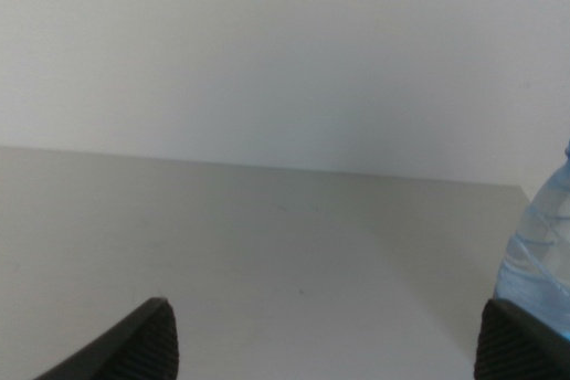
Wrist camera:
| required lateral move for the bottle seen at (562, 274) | right |
